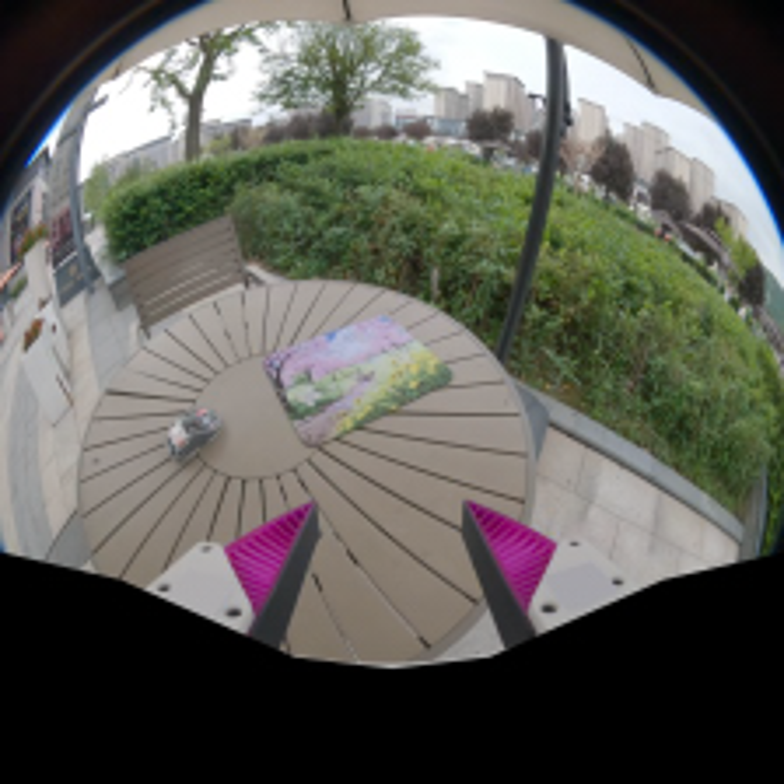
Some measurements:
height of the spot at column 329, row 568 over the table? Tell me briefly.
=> Its height is 0.0 in.
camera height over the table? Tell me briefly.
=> It's 13.8 in up.
